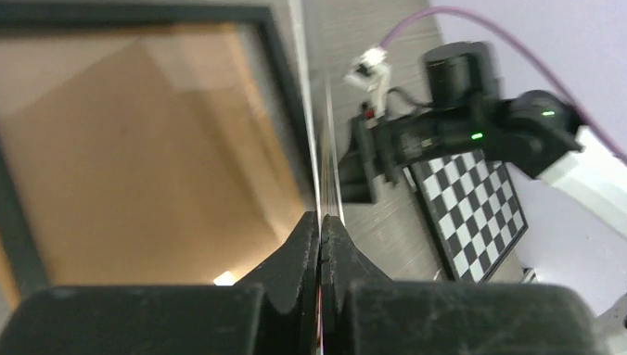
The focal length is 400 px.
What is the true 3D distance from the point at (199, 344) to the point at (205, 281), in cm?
41.4

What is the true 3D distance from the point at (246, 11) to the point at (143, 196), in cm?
26.6

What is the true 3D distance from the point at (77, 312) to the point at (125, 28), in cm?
44.5

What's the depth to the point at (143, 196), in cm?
39.7

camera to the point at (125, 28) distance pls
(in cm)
41.0

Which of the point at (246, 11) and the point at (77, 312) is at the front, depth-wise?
point at (77, 312)

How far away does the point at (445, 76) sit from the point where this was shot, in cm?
40.2

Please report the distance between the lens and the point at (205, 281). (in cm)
42.1

